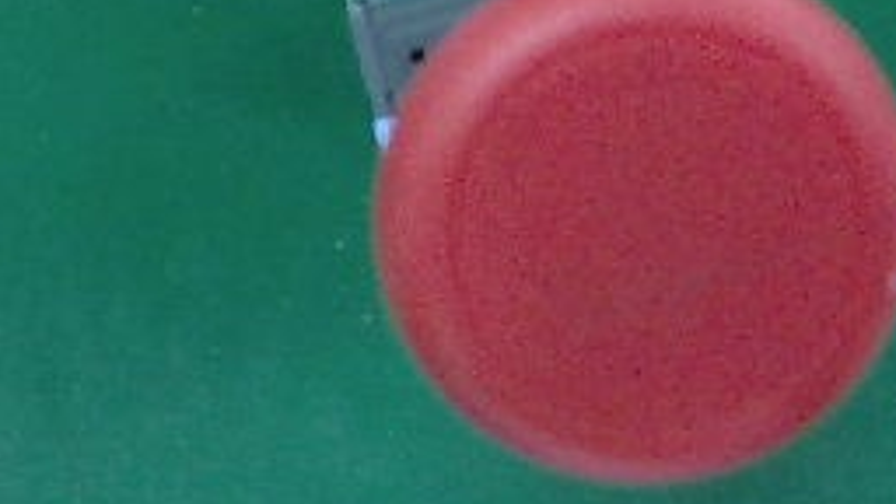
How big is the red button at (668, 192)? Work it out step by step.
Actual size ~ 4.7 cm
Opposite edges: (455, 406), (839, 23)
Apparent size = sqrt((839 - 455)**2 + (406 - 23)**2) = 542 px
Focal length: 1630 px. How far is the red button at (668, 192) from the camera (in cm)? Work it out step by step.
Depth = focal length * actual size / apparent size = 1630 * 4.7 / 542 = 14.1 cm
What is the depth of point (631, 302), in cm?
13.7
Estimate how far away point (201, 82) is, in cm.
18.2
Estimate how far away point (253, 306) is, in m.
0.187
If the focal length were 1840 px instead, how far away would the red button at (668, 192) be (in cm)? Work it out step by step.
Depth = focal length * actual size / apparent size = 1840 * 4.7 / 542 = 16.0 cm
